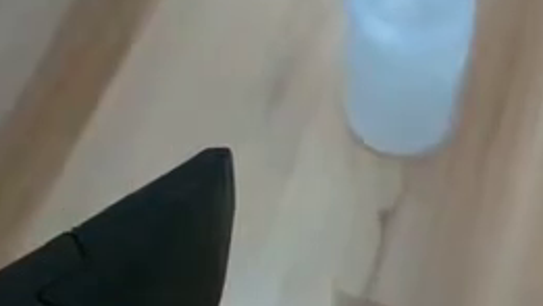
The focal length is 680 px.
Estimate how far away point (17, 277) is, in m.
0.07
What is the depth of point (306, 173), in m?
0.20
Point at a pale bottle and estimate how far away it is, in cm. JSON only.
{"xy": [406, 51], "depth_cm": 15.2}
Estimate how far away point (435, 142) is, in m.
0.20
